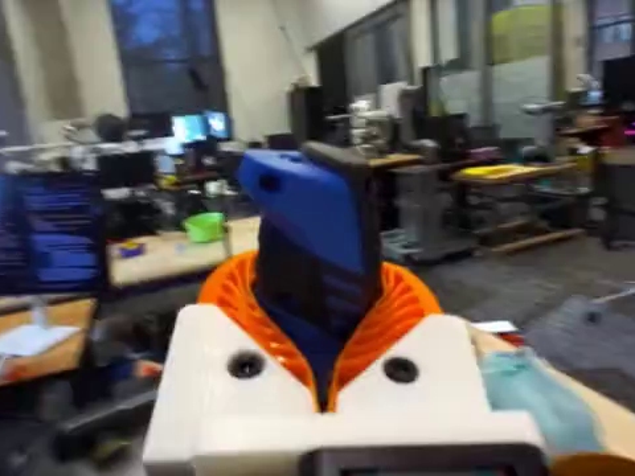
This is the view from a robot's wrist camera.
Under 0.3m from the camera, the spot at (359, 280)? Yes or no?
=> Yes.
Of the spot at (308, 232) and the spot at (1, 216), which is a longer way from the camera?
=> The spot at (1, 216).
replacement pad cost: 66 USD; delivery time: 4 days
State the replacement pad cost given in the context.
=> 66 USD
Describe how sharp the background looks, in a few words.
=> Blurry, with motion blur
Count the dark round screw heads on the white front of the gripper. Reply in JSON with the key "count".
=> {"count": 2}
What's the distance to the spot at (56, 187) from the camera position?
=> ~1.154m.
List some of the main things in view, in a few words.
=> Gripper, held object, tables, monitors, windows
